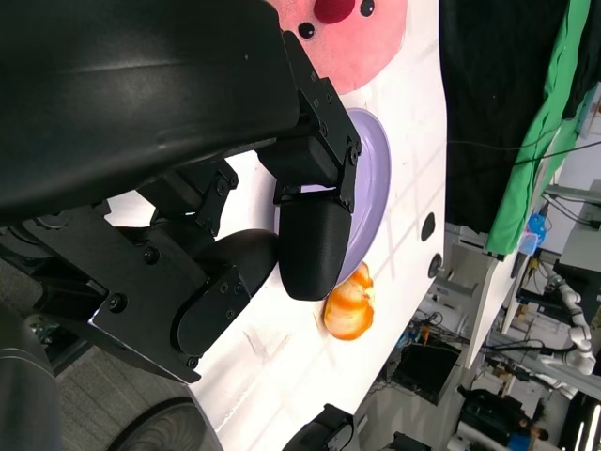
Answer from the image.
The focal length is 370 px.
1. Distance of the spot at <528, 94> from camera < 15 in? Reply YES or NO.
NO
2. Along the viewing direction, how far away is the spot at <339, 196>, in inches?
About 5.2 in
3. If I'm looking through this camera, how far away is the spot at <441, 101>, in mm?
About 587 mm
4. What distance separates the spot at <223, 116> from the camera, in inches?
About 3.0 in
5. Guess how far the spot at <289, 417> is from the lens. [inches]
About 19.6 in
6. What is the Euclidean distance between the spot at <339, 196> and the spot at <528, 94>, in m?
About 0.836 m
